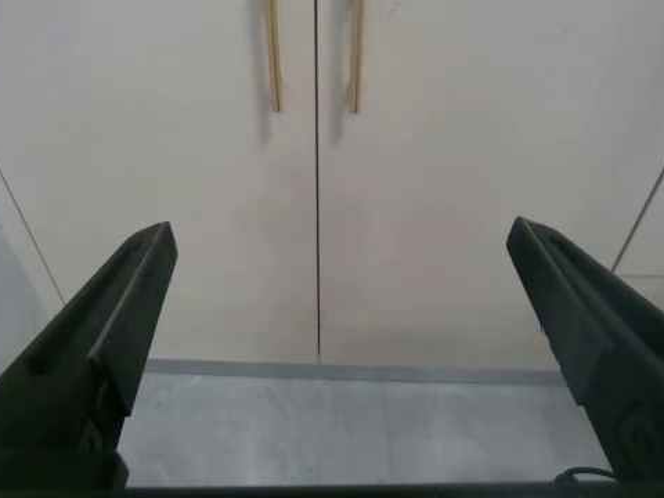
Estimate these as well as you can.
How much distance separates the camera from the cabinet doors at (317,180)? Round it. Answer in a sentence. The cabinet doors at (317,180) has a depth from the camera of 53 centimetres.
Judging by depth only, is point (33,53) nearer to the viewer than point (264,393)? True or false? true
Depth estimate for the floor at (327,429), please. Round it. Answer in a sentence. The distance between the lens and the floor at (327,429) is 76 centimetres.
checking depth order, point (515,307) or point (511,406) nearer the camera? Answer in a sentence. Between point (515,307) and point (511,406), the one that comes first in depth is point (515,307).
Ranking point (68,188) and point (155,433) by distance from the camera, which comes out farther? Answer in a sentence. Comparing point (155,433) and point (68,188), the more distant object is point (155,433).
